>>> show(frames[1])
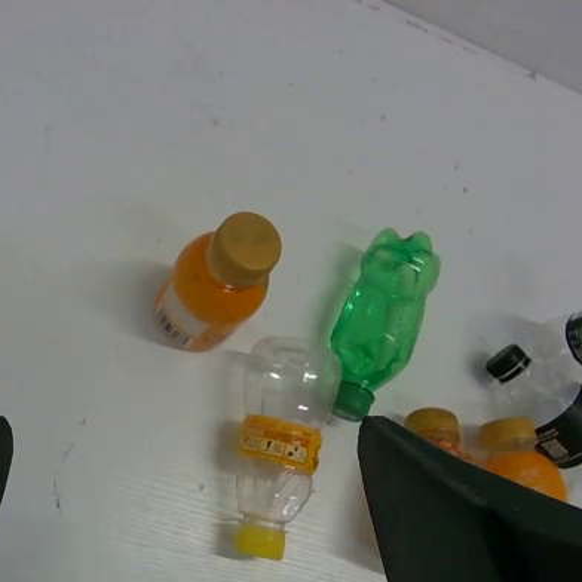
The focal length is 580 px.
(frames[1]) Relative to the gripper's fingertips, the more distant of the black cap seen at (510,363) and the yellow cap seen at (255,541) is the black cap.
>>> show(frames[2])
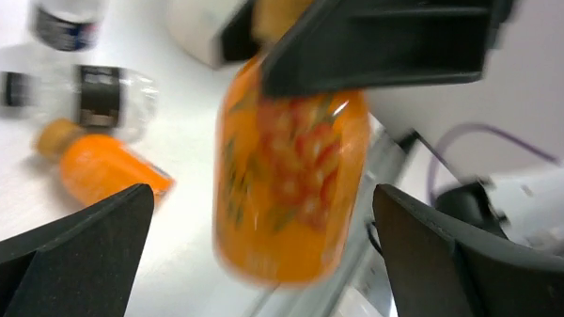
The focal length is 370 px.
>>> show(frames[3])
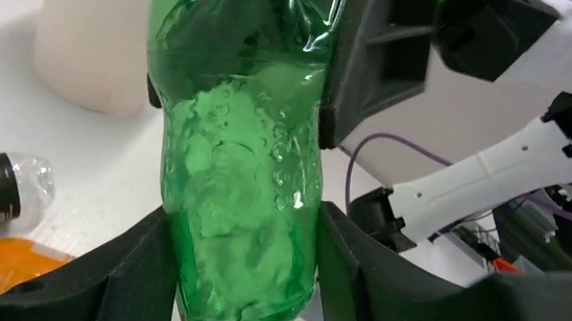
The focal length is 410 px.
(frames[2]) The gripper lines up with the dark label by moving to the left.
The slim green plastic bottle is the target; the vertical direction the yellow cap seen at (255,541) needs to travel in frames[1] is up.
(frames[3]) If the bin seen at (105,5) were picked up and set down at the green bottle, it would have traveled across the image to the right.
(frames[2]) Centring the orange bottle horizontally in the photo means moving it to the right.
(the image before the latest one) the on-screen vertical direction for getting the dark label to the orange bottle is down
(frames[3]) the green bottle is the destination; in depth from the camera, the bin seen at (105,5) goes closer
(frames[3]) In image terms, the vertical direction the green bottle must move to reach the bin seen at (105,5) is up.
